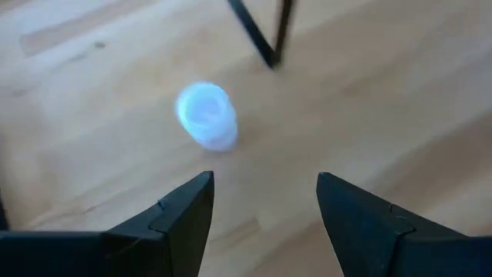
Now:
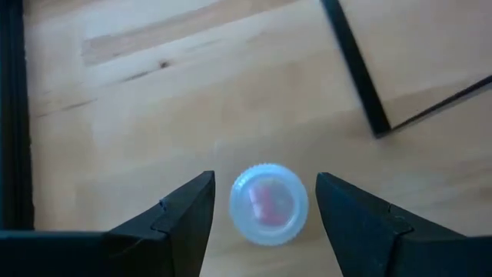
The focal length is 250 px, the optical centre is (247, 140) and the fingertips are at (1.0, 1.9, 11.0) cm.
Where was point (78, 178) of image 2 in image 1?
[36, 147]
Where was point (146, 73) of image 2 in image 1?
[84, 54]
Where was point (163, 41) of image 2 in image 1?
[95, 26]
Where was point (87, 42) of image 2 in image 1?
[25, 37]
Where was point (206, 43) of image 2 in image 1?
[132, 24]
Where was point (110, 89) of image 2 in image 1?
[54, 72]
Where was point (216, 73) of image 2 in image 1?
[144, 45]
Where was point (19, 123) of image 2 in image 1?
out of view
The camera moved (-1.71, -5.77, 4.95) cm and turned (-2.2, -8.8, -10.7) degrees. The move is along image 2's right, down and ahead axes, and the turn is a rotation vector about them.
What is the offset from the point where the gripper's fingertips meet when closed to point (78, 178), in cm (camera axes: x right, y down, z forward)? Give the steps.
Same point in image 1: (36, 147)
Lens distortion: small
Without the rotation = (36, 147) rotated by (2.2, 8.8, 10.7) degrees = (97, 105)
Parallax in y = 105 − 178 = -73 px
Pixels from centre = 105 − 140 = -35 px
Depth = (focal length × move down − pixels from centre × move ahead) ÷ parallax = (250 × (-5.77) − (-35) × 4.95) ÷ (-73) = (-1442.5 − (-173.25)) ÷ (-73) = -1269.25 ÷ (-73) = 17.4 cm
Right of the camera = (x − centre x) × depth ÷ focal length = (78 − 247) × 17.4 ÷ 250 = -11.8 cm
Down from the camera = (y − centre y) × depth ÷ focal length = (178 − 140) × 17.4 ÷ 250 = 2.6 cm
From the fingertips = (right, down, depth) − fingertips = (-11.8, 2.6, 17.4) − (1.0, 1.9, 11.0) = (-12.8, 0.7, 6.4) cm
If I closed now, would that point be between the fingertips? no
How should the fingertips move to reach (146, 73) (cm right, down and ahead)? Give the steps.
Same point in image 1: (84, 54)
Lens distortion: small
Without the rotation = (84, 54) rotated by (2.2, 8.8, 10.7) degrees = (150, 27)
Parallax in y = 27 − 73 = -46 px
Pixels from centre = 27 − 140 = -113 px
Depth = (focal length × move down − pixels from centre × move ahead) ÷ parallax = (250 × (-5.77) − (-113) × 4.95) ÷ (-46) = (-1442.5 − (-559.35)) ÷ (-46) = -883.15 ÷ (-46) = 19.2 cm
Right of the camera = (x − centre x) × depth ÷ focal length = (146 − 247) × 19.2 ÷ 250 = -7.8 cm
Down from the camera = (y − centre y) × depth ÷ focal length = (73 − 140) × 19.2 ÷ 250 = -5.1 cm
From the fingertips = (right, down, depth) − fingertips = (-7.8, -5.1, 19.2) − (1.0, 1.9, 11.0) = (-8.8, -7.0, 8.2) cm
If I closed now, would that point be between the fingertips? no
